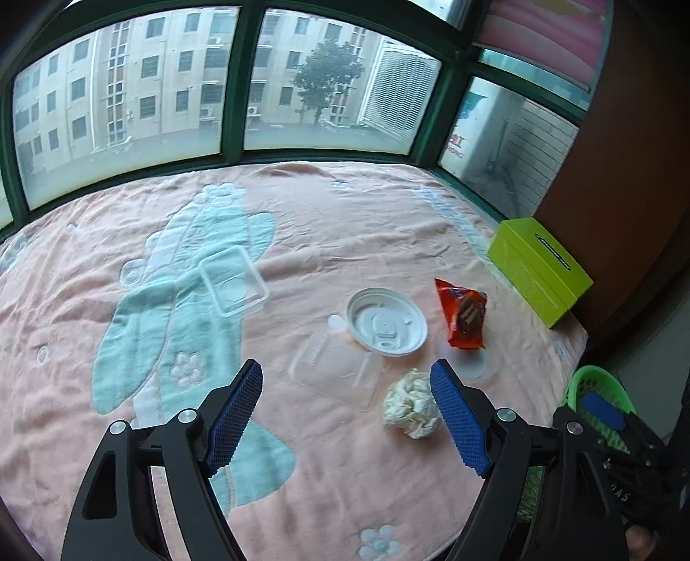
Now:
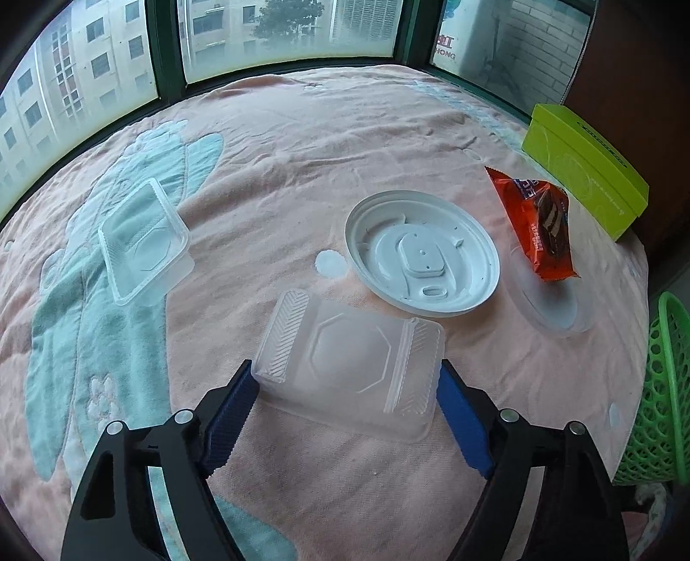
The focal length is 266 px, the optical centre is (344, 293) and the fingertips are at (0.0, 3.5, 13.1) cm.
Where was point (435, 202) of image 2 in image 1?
[400, 297]
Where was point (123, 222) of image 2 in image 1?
[208, 263]
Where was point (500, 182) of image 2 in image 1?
[441, 289]
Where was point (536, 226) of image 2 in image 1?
[454, 316]
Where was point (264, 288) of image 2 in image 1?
[300, 327]
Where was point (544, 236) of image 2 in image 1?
[459, 322]
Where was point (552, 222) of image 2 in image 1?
[467, 315]
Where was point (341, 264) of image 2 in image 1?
[342, 323]
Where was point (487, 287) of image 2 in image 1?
[416, 346]
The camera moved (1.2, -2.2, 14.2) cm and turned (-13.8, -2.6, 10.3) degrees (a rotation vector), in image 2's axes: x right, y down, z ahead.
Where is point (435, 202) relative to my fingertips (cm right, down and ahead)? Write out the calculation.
Same point in image 1: (400, 297)
Lens distortion: too large to triangulate
Depth by eye ≈ 17.2 cm
Right of the camera ≈ 6.4 cm
Down from the camera ≈ -6.4 cm
From the fingertips = (right, down, depth) − fingertips = (6.4, -6.4, 17.2) − (0.0, 3.5, 13.1) = (6.4, -9.9, 4.1) cm
Between the fingers? no
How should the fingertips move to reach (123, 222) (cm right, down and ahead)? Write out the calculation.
Same point in image 1: (208, 263)
Lens distortion: too large to triangulate
Depth by eye ≈ 16.1 cm
Right of the camera ≈ -18.7 cm
Down from the camera ≈ -6.0 cm
From the fingertips = (right, down, depth) − fingertips = (-18.7, -6.0, 16.1) − (0.0, 3.5, 13.1) = (-18.7, -9.5, 3.0) cm
Between the fingers? no
